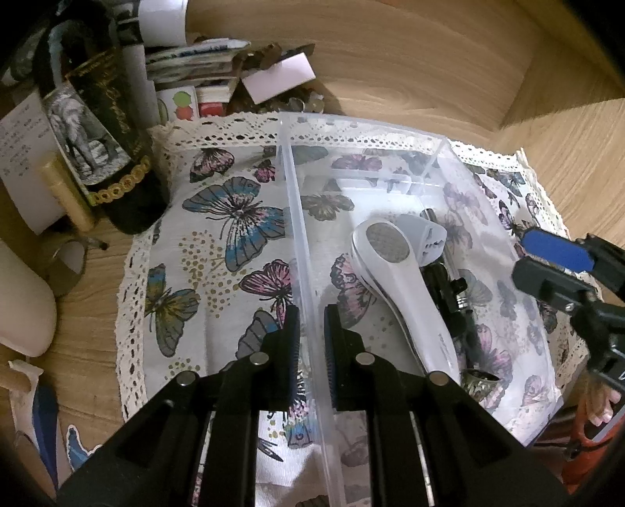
Measure the straight-line distance from the spot at 250,238 to the spot at 270,421. Report lengths in inches. -> 5
Tell me which of the spot at 447,96 and the spot at 265,77 sits nearer to the lens. -> spot at 265,77
Say whether the spot at 336,126 is located less than 20 in from the camera that shot this. Reply YES or NO. -> YES
